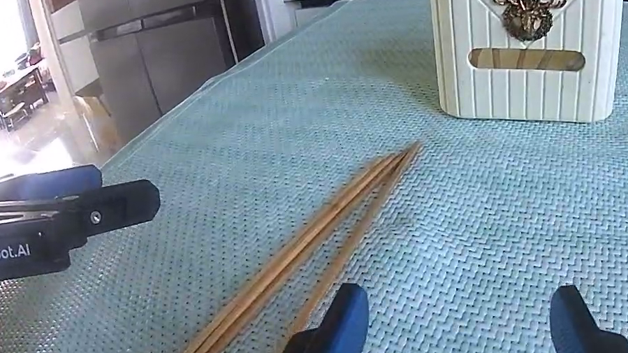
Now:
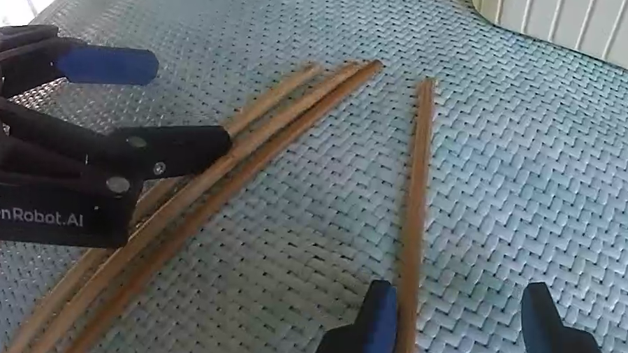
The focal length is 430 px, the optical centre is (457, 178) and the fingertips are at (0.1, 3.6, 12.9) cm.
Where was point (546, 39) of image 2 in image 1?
[489, 117]
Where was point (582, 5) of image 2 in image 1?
[503, 90]
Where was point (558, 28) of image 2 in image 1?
[494, 108]
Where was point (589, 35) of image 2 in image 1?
[512, 107]
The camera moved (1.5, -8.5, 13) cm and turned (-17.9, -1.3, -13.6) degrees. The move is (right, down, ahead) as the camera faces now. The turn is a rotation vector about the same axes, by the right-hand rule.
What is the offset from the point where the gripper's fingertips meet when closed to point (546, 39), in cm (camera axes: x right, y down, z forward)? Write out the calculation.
Match in image 1: (489, 117)
Lens distortion: too large to triangulate
Estimated depth ~ 21.4 cm
Right of the camera ~ 4.7 cm
Down from the camera ~ -7.3 cm
From the fingertips = (right, down, depth) - fingertips = (4.7, -7.3, 21.4) - (0.1, 3.6, 12.9) = (4.6, -10.9, 8.5) cm
If I closed now, would that point be between the fingertips? no
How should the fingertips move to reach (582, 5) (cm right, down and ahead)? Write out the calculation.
Match in image 1: (503, 90)
Lens distortion: too large to triangulate
Estimated depth ~ 19.1 cm
Right of the camera ~ 6.1 cm
Down from the camera ~ -8.4 cm
From the fingertips = (right, down, depth) - fingertips = (6.1, -8.4, 19.1) - (0.1, 3.6, 12.9) = (6.0, -12.0, 6.2) cm
If I closed now, would that point be between the fingertips? no
